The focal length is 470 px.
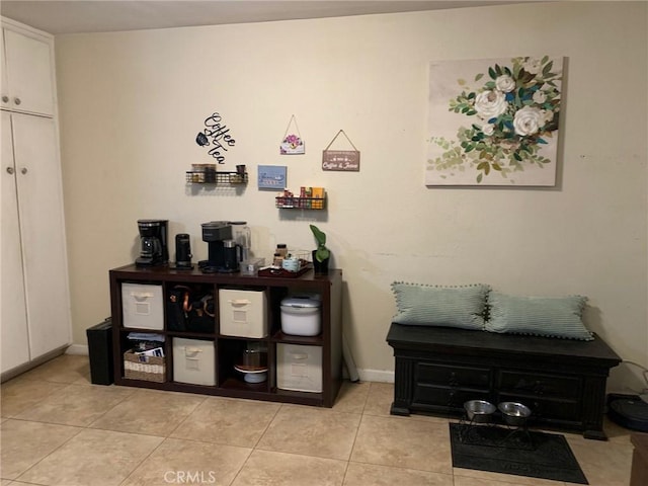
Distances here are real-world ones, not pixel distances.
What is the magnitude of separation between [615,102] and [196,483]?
9.48 feet

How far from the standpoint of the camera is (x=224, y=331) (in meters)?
2.83

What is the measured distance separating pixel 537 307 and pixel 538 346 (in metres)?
0.25

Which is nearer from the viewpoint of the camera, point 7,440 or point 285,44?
point 7,440

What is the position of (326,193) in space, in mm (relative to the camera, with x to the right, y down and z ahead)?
(16, -315, 2994)

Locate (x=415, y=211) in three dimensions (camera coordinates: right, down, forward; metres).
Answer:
(0.57, -0.20, 2.89)

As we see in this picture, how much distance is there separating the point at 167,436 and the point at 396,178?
1937mm

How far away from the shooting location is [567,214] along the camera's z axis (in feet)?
8.88

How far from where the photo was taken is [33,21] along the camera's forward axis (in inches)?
118

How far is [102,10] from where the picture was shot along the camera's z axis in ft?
9.16

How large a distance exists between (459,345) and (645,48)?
6.24 ft

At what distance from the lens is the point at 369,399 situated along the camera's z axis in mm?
2838

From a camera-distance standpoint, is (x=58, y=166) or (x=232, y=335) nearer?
(x=232, y=335)

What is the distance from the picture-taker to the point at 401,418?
261 centimetres

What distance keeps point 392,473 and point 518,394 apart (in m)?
0.84

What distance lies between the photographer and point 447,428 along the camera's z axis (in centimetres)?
250

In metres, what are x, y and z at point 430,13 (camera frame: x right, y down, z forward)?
(0.62, -1.34, 2.73)

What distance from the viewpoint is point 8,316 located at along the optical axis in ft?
9.73

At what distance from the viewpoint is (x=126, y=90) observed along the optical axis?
10.5 feet

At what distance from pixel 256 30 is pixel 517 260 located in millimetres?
2153

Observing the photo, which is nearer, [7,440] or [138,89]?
[7,440]
